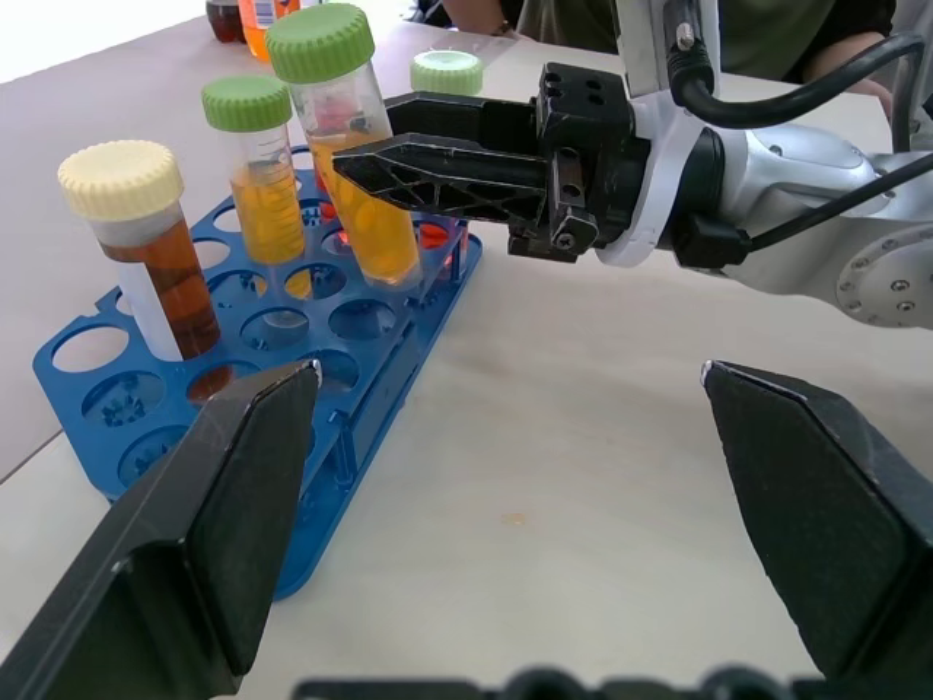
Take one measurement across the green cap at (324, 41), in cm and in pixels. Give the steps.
True size ≈ 3.4 cm
Edges: (271, 58), (369, 28)
Size in pixels = sqrt((369 - 271)^2 + (58 - 28)^2) = 102 px
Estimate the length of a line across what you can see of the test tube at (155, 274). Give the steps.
True size ≈ 8.1 cm
Edges: (107, 144), (187, 358)
Size in pixels = sqrt((187 - 107)^2 + (358 - 144)^2) = 228 px
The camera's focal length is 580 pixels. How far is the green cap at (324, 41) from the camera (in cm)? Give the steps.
Distance = focal length * true size / size in pixels = 580 * 3.4 / 102 = 19.3 cm
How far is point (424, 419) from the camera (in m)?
0.27
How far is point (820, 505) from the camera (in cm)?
7.1
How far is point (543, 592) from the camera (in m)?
0.21
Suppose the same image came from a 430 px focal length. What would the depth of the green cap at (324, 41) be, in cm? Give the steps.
Distance = focal length * true size / size in pixels = 430 * 3.4 / 102 = 14.3 cm
